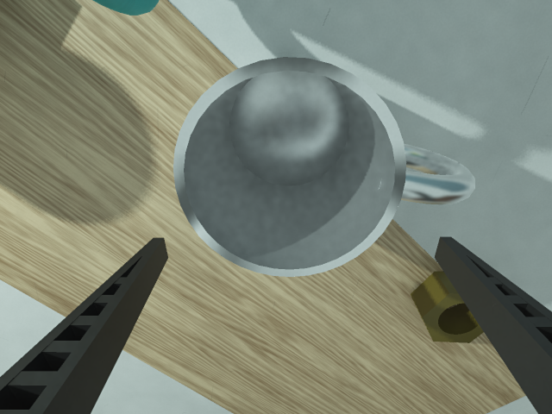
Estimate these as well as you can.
<question>Is the distance from the camera to the nut @ x=452, y=319 smaller than the distance from the camera to the mug @ x=300, y=167? Reply YES or NO.</question>
<answer>NO</answer>
<question>Taking depth into account, what's the distance between the mug @ x=300, y=167 and the nut @ x=452, y=319? Report lengths in inches. No need to be exact. Tell me briefly.</question>
<answer>Best guess: 6 in.</answer>
<question>Work out how far the spot at pixel x=441, y=309 is from the camera's viewpoint. Report lengths in inches. No need to be exact. Tell me briefly.</question>
<answer>About 7 in.</answer>
<question>Work out whether the spot at pixel x=309, y=235 or the spot at pixel x=432, y=280 is the more distant one. Tell me briefly.</question>
<answer>The spot at pixel x=432, y=280 is more distant.</answer>
<question>Is the spot at pixel x=397, y=311 farther from the camera than the spot at pixel x=9, y=80? Reply YES or NO.</question>
<answer>YES</answer>
<question>I'm checking: the spot at pixel x=78, y=208 further than 3 in from the camera? Reply YES or NO.</question>
<answer>YES</answer>
<question>Estimate the camera's range to the spot at pixel x=128, y=180. Report lengths in inches. No need to be exact. Tell me briefly.</question>
<answer>7 in.</answer>
<question>Between the spot at pixel x=441, y=309 and the spot at pixel x=128, y=180, how far is it? Report lengths in inches. No need to be exact. Tell me briefly.</question>
<answer>Just about 8 in.</answer>
